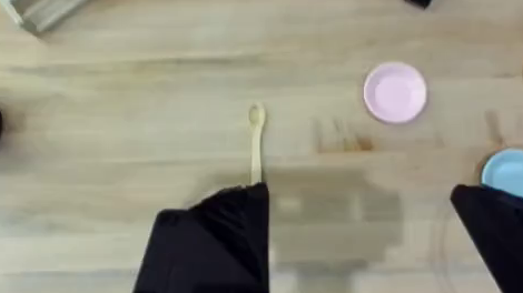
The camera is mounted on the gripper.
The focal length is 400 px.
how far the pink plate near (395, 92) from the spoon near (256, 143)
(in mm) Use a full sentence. The spoon lies at a distance from the pink plate of about 191mm.
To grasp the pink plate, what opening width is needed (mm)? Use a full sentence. The true width of the pink plate is 80mm.
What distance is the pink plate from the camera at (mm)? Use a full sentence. In camera coordinates, the pink plate has a depth of 521mm.
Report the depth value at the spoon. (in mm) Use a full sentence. From where the picture was taken, the spoon is about 525mm away.
